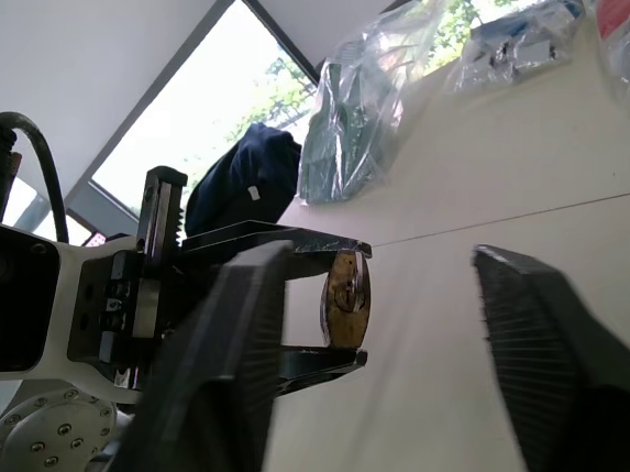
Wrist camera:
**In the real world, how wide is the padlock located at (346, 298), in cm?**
1.4 cm

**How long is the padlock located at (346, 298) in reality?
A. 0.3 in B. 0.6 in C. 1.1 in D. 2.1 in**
C. 1.1 in

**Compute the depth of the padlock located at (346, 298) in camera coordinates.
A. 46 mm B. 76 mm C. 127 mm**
C. 127 mm

